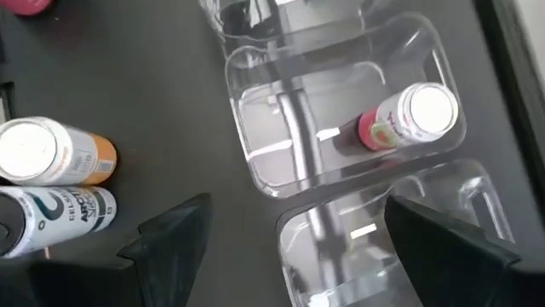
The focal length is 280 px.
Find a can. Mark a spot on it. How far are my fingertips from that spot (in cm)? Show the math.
Where the fingertips would meet: at (300, 201), depth ≈ 10.9 cm
Can: at (54, 154), depth ≈ 26.0 cm
Forward = object depth - fingertip depth = 26.0 - 10.9 = 15.1 cm
Right of the fingertips ≈ -21.9 cm
Down from the fingertips ≈ -1.8 cm
Straight-line distance = √(forward² + right² + down²) = √(15.1² + (-21.9)² + (-1.8)²) = 26.7 cm
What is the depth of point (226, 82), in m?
0.402
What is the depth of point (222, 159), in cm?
39.1
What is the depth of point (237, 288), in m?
0.378
